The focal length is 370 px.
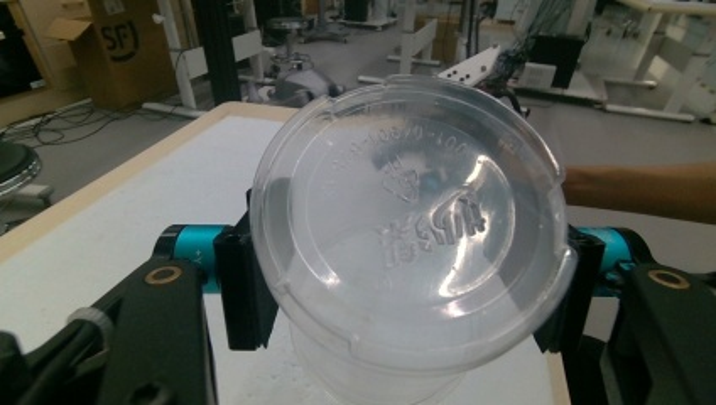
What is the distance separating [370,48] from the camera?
3.736 meters

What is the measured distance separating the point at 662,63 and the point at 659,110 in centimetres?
75.2

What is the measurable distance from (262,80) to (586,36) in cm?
256.1

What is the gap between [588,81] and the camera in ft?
10.294

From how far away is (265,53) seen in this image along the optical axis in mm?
2868

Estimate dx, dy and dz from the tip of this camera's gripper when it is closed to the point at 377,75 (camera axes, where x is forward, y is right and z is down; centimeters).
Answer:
(284.8, 14.5, -103.9)

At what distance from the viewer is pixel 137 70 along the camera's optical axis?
7.328 ft

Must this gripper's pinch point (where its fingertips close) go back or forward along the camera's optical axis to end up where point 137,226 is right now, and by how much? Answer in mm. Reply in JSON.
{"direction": "forward", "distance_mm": 290}

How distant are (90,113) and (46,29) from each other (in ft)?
1.569

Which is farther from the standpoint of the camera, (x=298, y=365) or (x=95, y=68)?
(x=95, y=68)

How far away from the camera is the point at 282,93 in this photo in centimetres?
209.6

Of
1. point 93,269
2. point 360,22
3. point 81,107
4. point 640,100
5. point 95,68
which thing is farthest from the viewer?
point 360,22

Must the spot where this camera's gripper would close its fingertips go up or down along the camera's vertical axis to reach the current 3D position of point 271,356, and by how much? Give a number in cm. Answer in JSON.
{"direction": "down", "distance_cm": 11.2}

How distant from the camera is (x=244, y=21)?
2.607 metres

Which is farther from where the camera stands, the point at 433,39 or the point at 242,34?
the point at 433,39

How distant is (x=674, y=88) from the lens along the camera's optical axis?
2680mm

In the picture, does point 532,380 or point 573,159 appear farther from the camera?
point 573,159

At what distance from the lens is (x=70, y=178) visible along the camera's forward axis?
65.08 inches

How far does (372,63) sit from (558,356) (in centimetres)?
325.5

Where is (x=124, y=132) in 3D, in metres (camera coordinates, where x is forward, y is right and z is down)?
(2.067, -1.330, -0.399)

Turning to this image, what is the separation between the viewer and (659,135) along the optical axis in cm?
247.2

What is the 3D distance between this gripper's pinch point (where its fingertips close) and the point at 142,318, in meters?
0.071

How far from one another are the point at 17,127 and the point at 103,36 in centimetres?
72.5

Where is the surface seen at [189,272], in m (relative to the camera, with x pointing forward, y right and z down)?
(0.072, -0.033, 0.014)

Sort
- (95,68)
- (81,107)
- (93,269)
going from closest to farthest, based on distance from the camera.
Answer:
(93,269) < (95,68) < (81,107)

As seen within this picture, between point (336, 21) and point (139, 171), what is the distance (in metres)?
4.588

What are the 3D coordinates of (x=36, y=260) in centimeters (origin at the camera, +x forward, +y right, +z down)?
(35.7, -31.6, 5.7)
